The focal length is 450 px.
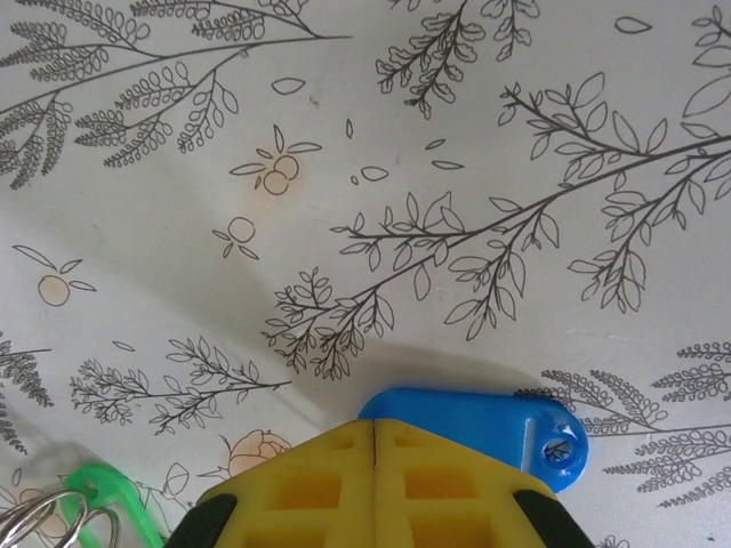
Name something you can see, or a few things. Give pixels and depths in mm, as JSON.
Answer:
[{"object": "blue key", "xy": [480, 420], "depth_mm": 94}, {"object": "green key", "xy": [109, 493], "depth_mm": 118}]

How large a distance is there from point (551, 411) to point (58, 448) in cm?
12.6

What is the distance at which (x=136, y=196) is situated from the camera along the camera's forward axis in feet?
0.318

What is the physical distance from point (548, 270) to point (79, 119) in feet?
0.336

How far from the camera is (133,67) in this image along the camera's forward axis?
90mm

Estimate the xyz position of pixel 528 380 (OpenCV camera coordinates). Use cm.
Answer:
(3.3, 2.2, 9.2)

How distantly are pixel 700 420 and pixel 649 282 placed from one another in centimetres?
3.1

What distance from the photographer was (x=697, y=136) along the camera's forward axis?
7.6 centimetres

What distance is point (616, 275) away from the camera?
0.276 feet

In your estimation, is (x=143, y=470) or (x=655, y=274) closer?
(x=655, y=274)

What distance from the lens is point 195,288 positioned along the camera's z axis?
3.94 inches

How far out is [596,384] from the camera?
90 millimetres

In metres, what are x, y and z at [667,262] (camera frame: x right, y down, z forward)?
(0.056, -0.002, 0.082)

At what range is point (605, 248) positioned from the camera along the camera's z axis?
3.28 inches

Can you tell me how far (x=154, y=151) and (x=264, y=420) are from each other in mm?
65

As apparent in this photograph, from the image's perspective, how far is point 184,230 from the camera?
0.318ft
